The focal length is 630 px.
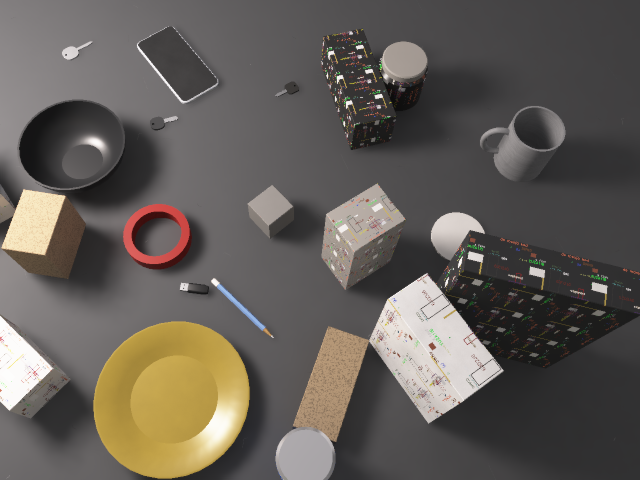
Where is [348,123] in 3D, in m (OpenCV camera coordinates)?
(0.047, -0.192, 1.046)

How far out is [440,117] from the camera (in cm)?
111.2

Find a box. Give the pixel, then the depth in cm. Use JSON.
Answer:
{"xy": [357, 89], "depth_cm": 103.4}

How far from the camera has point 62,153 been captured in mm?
1049

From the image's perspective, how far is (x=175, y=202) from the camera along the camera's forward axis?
3.369ft

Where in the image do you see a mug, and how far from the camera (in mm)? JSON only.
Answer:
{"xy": [532, 133], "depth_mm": 1068}

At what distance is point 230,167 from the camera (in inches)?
41.58

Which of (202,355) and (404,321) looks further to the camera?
(202,355)

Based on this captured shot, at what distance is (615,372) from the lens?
94.6 centimetres

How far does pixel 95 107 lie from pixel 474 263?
674 millimetres

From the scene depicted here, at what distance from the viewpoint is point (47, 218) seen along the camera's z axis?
0.90m

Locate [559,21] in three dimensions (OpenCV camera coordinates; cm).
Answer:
(45.6, -41.6, 120.8)

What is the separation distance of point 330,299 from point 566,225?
409 millimetres

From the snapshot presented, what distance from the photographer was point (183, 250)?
0.97 m

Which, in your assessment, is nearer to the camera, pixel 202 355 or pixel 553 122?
pixel 202 355

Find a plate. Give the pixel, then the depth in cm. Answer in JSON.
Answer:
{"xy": [171, 399], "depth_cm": 90.1}

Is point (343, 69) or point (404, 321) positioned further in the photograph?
point (343, 69)

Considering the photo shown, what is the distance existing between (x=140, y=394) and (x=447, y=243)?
0.52 meters

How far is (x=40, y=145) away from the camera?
103.0cm

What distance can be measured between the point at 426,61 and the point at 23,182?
0.69 meters
